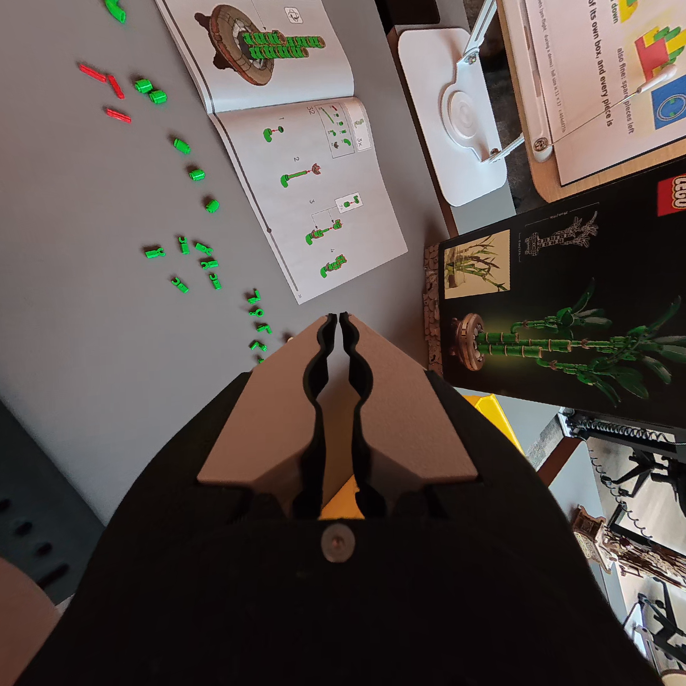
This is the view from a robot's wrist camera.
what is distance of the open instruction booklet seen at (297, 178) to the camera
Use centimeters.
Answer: Close to 31.0 centimetres.
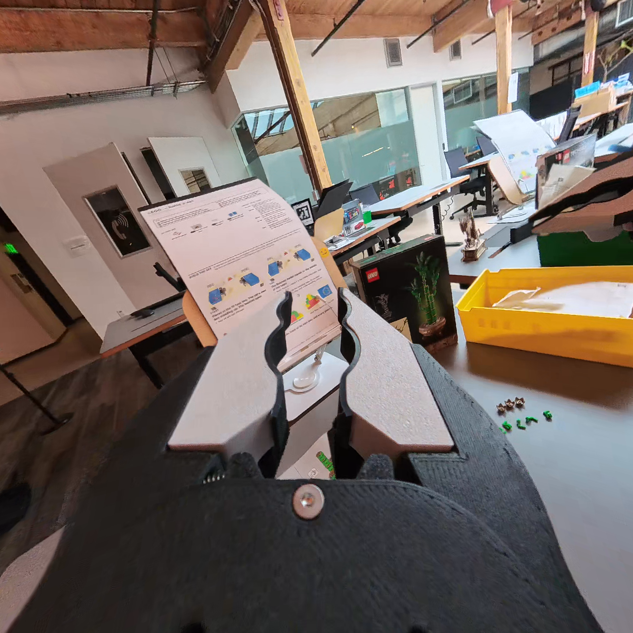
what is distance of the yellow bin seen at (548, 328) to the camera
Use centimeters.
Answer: Close to 49.8 centimetres.
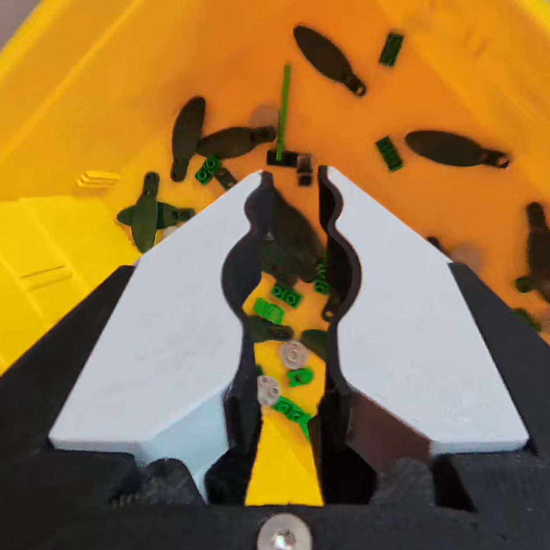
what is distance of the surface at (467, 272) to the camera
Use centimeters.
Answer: Close to 9.2 centimetres.
